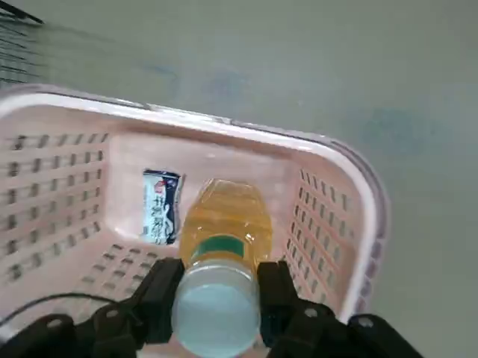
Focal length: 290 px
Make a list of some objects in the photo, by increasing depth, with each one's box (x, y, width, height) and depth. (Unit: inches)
pink plastic basket: [0, 86, 388, 252], 11.5 in
blue white snack packet: [142, 169, 41, 76], 13.6 in

